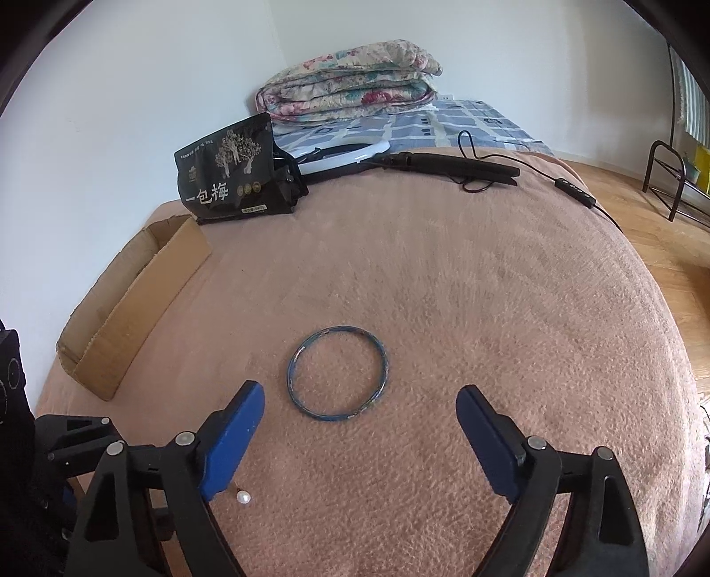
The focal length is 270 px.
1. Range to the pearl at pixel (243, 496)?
~13.0 centimeters.
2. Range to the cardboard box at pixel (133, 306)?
~23.1 centimeters.
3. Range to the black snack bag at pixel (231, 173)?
~35.2 centimeters.
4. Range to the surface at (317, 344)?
~20.1 centimeters.
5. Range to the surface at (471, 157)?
~37.8 centimeters.
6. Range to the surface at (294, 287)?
~25.1 centimeters.
